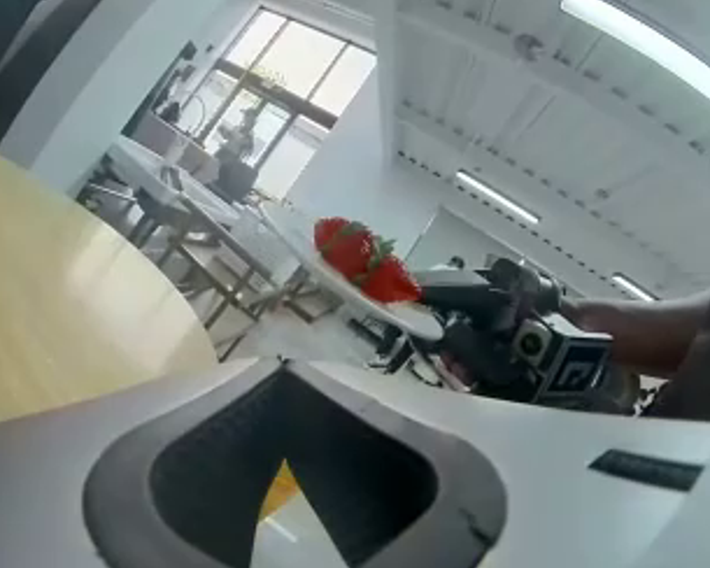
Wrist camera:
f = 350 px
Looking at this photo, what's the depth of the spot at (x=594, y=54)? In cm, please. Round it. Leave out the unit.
183
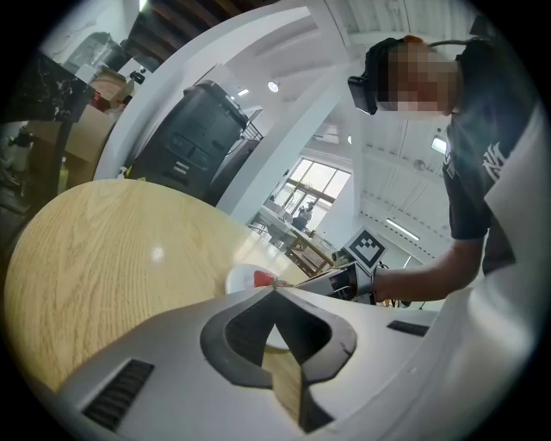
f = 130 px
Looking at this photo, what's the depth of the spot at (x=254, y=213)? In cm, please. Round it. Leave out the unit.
94
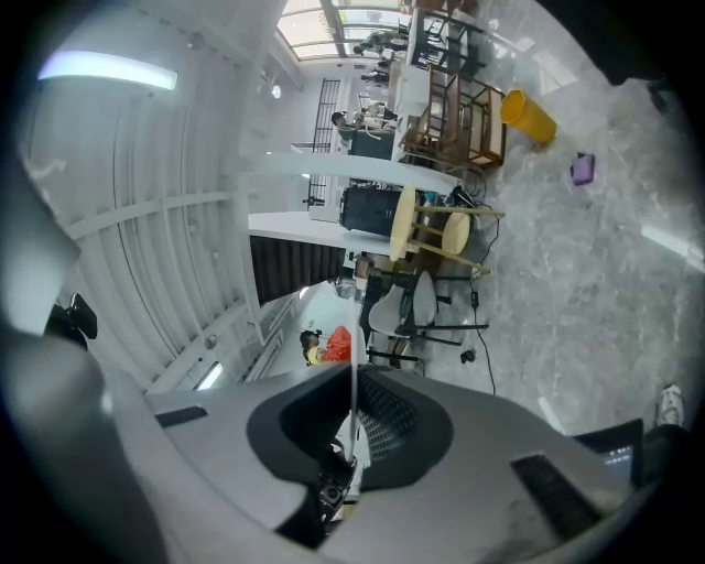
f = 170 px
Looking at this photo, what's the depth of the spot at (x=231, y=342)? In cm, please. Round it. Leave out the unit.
217
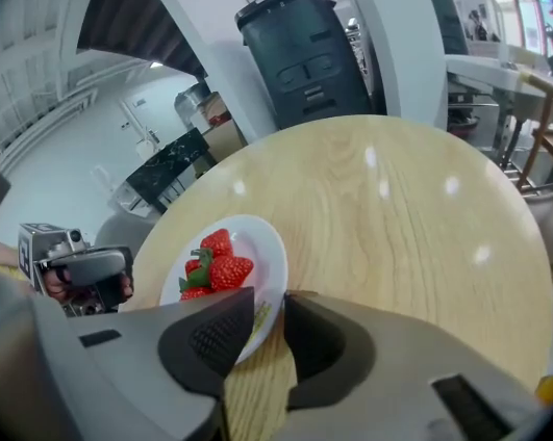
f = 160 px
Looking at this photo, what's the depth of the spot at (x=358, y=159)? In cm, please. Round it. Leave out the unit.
17
